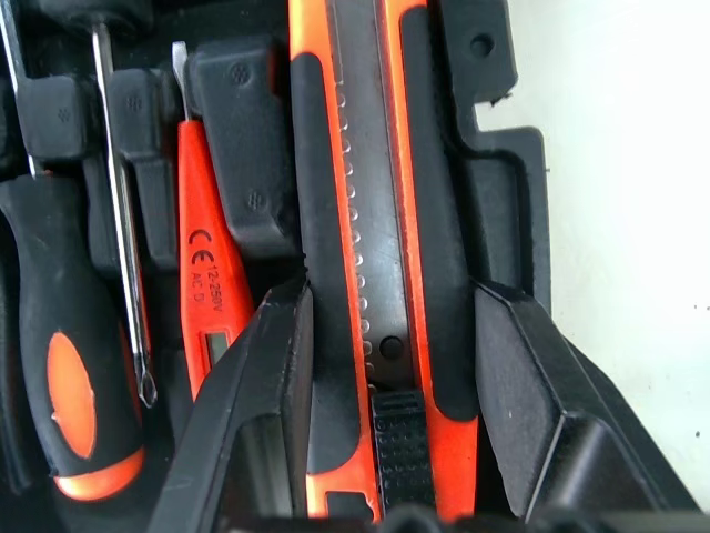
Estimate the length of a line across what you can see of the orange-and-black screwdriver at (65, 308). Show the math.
Actual size ≈ 8.3 cm
Edges: (37, 161), (101, 498)
Apparent size = sqrt((101 - 37)^2 + (498 - 161)^2) = 343 px
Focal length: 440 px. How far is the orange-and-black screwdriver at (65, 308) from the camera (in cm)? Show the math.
Depth = focal length * actual size / apparent size = 440 * 8.3 / 343 = 10.6 cm
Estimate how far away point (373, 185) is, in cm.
8.8
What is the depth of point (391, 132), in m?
0.088
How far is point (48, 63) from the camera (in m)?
0.110
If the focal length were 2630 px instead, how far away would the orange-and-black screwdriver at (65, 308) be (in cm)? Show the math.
Depth = focal length * actual size / apparent size = 2630 * 8.3 / 343 = 63.6 cm
